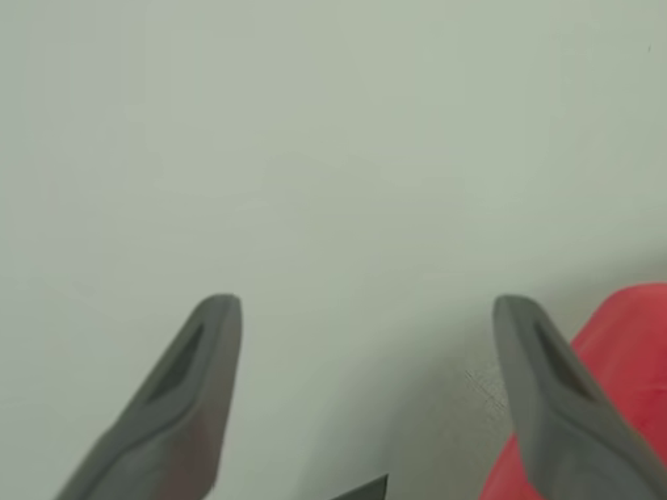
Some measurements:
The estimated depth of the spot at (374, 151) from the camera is 56.5 cm.
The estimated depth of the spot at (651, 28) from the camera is 67.1 cm.
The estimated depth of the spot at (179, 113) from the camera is 45.4 cm.
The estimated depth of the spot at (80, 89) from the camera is 41.2 cm.
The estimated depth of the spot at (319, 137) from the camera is 52.6 cm.
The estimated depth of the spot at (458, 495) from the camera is 52.9 cm.
